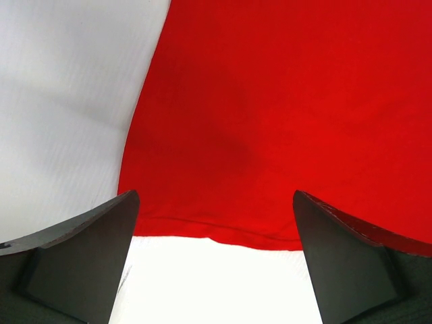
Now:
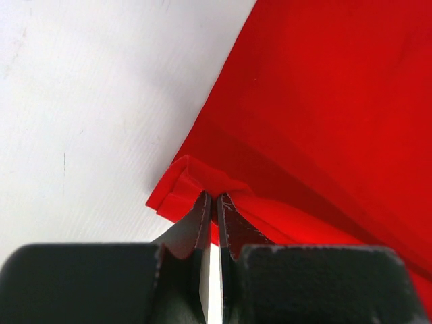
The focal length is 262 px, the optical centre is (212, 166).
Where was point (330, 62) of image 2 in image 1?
out of view
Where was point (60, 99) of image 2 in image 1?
out of view
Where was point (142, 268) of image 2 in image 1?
on the gripper
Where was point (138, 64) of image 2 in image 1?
out of view
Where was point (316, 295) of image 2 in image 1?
on the gripper
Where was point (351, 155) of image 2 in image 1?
out of view
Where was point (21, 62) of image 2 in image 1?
out of view
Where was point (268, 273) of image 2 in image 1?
on the gripper
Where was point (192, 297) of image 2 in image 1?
on the gripper
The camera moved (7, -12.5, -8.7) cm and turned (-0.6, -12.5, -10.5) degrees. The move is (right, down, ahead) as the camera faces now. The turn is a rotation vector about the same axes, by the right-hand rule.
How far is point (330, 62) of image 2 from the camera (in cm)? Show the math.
Same point in image 1: out of view, so can't triangulate
Depth ≈ 19.2 cm
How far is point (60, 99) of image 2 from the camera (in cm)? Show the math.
Same point in image 1: out of view, so can't triangulate
Depth ≈ 21.2 cm
